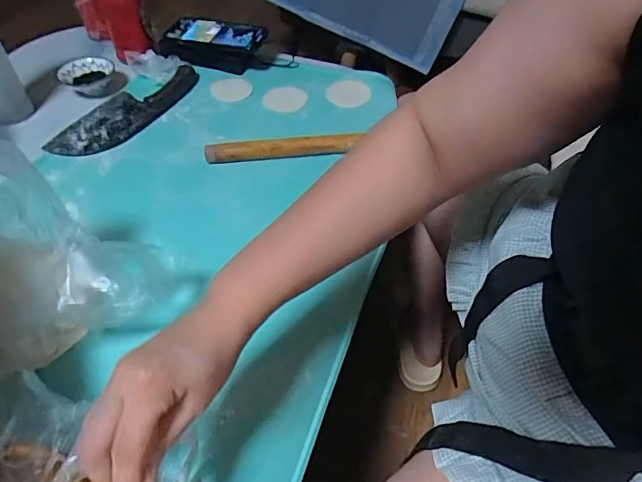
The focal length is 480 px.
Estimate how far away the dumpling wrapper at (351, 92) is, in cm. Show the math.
Opposite edges: (325, 93), (371, 93)
Actual size ≈ 7.6 cm
Size in the image = 371 − 325 = 46 px
Depth = focal length × actual size ÷ size in the image = 480 × 7.6 ÷ 46 = 79.3 cm
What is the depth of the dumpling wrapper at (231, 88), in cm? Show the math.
Opposite edges: (210, 92), (252, 88)
Actual size ≈ 7.1 cm
Size in the image = √((252 − 210)² + (92 − 88)²) = 42 px
Depth = focal length × actual size ÷ size in the image = 480 × 7.1 ÷ 42 = 81.1 cm
